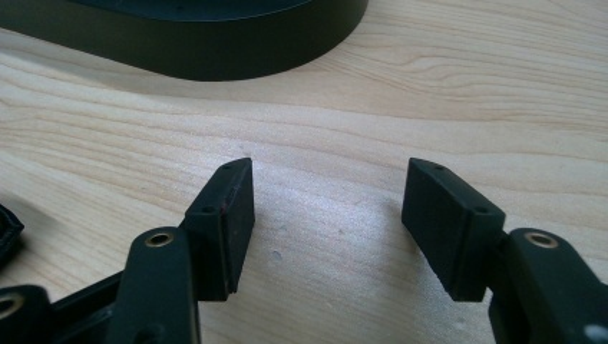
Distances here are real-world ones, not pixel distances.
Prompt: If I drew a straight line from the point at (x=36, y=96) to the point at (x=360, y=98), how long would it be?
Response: The actual distance between the point at (x=36, y=96) and the point at (x=360, y=98) is close to 0.142 meters.

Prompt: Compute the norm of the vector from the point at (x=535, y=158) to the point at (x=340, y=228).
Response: distance from the point at (x=535, y=158) to the point at (x=340, y=228) is roughly 0.084 meters

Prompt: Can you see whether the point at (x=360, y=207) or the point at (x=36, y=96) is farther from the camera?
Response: Of the point at (x=360, y=207) and the point at (x=36, y=96), the one sitting further away is the point at (x=36, y=96).

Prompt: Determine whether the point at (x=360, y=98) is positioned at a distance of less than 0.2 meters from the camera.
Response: Yes

